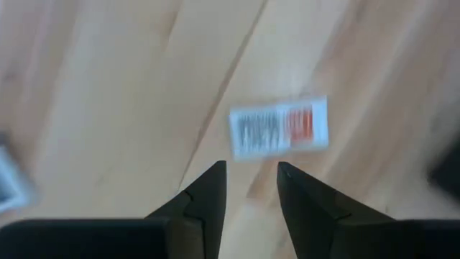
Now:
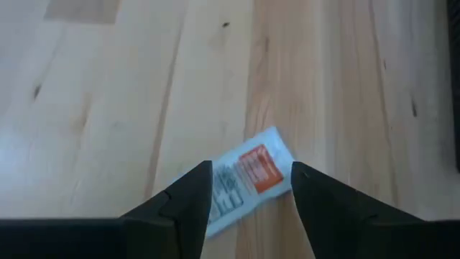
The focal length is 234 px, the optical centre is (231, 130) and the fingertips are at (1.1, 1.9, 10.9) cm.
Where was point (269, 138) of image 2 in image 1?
[318, 105]
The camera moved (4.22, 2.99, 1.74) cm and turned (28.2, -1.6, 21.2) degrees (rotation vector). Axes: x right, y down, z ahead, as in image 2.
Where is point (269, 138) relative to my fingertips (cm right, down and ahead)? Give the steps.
In image 1: (318, 105)
Lens distortion: small
Corrected for the turn = (318, 105) rotated by (-28.2, 1.6, -21.2) degrees = (335, 188)
Disparity in x = 335 - 269 = 66 px
Pixels from centre = 335 - 231 = 104 px
Depth = (focal length * move right - pixels from centre * move ahead) / disparity = (234 * 4.22 - 104 * 1.74) / 66 = (987.48 - 180.96) / 66 = 806.52 / 66 = 12.2 cm
Right of the camera = (x - centre x) * depth / focal length = (269 - 231) * 12.2 / 234 = 2.0 cm
Down from the camera = (y - centre y) * depth / focal length = (138 - 130) * 12.2 / 234 = 0.4 cm
From the fingertips = (right, down, depth) - fingertips = (2.0, 0.4, 12.2) - (1.1, 1.9, 10.9) = (0.9, -1.5, 1.3) cm
Between the fingers? no
